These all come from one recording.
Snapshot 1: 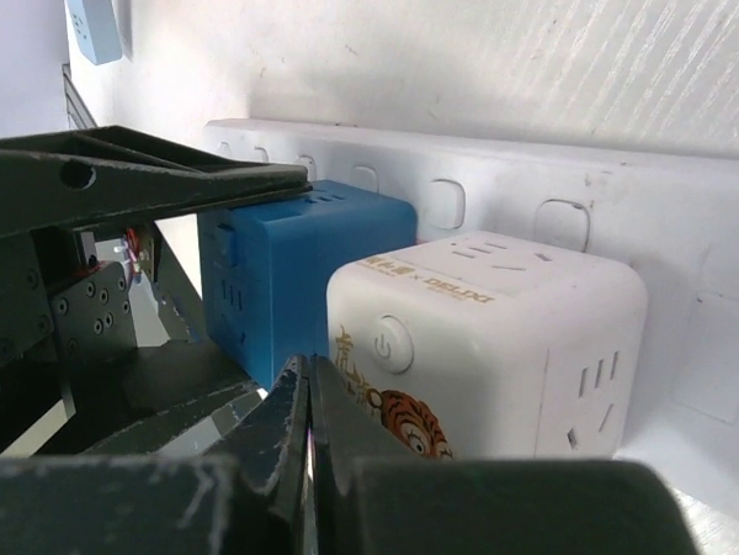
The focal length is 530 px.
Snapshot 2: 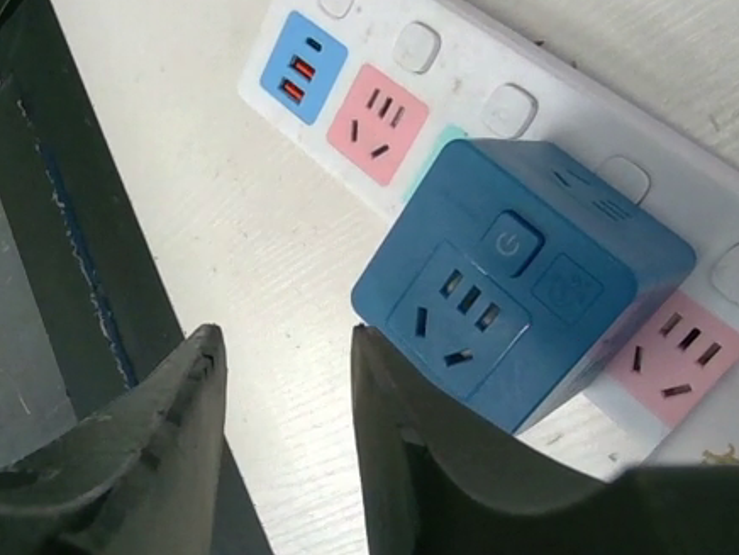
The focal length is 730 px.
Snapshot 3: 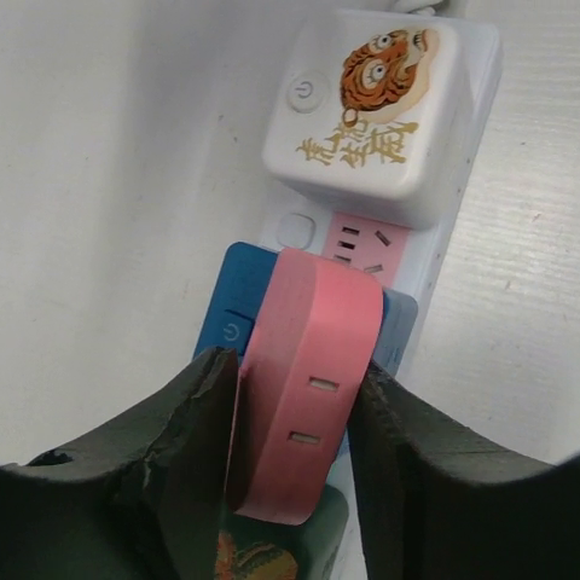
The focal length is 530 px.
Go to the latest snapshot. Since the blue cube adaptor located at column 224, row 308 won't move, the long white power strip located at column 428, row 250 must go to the left in the image to meet it.
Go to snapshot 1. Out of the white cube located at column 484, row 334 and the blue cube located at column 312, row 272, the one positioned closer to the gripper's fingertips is the blue cube.
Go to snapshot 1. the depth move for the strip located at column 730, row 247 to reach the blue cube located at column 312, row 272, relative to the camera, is farther
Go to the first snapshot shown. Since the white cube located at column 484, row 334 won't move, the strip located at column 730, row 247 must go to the left in the image to meet it.
